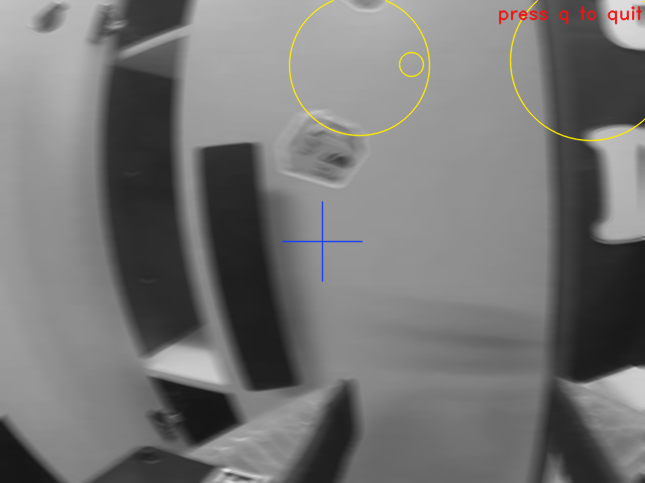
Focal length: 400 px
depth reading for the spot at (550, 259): 23.3 cm
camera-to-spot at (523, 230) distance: 23.1 cm
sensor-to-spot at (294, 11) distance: 21.2 cm
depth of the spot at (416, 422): 26.4 cm
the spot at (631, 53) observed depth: 57.4 cm
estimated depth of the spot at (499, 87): 21.3 cm
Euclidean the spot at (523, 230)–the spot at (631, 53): 82.1 cm
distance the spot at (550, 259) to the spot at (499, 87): 14.3 cm
